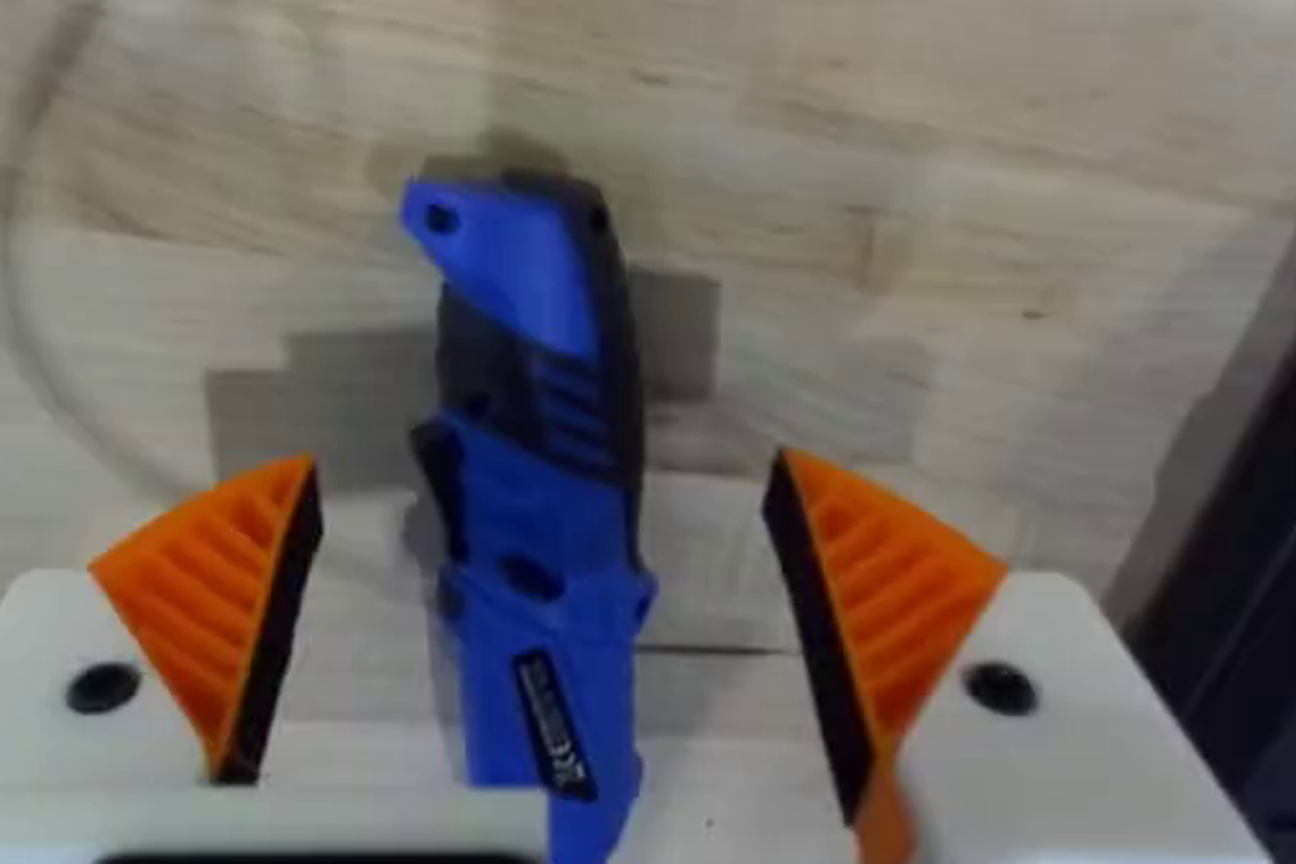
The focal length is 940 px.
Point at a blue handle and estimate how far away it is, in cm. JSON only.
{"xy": [530, 438], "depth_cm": 21.0}
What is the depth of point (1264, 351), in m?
0.275
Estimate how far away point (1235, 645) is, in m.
0.276
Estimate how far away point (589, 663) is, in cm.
23.2
